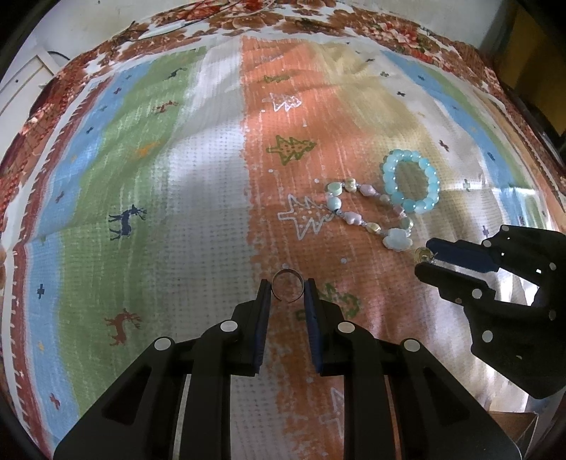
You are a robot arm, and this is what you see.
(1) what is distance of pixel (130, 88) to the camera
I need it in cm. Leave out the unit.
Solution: 22.5
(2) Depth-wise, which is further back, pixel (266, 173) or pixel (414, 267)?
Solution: pixel (266, 173)
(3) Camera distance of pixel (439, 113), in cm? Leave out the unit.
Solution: 23.0
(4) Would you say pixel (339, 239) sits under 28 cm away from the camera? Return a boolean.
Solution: True
